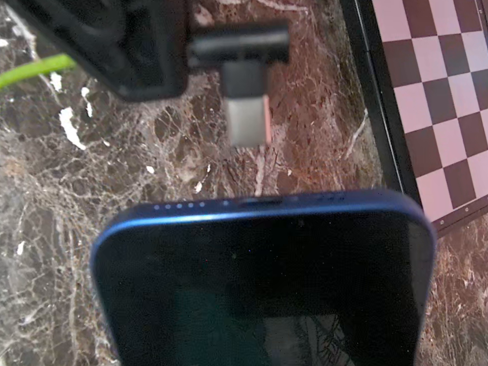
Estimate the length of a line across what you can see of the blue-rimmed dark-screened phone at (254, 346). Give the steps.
True span: about 6.7 cm
Opposite edges: (118, 353), (417, 339)
Span in the image = sqrt((417 - 118)^2 + (353 - 339)^2) = 299 px
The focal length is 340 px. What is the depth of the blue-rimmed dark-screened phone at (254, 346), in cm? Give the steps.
Depth = focal length * true span / span in the image = 340 * 6.7 / 299 = 7.6 cm
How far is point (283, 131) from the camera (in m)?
0.23
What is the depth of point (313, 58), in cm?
25.1
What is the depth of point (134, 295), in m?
0.07
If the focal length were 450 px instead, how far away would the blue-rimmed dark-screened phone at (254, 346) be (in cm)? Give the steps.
Depth = focal length * true span / span in the image = 450 * 6.7 / 299 = 10.1 cm
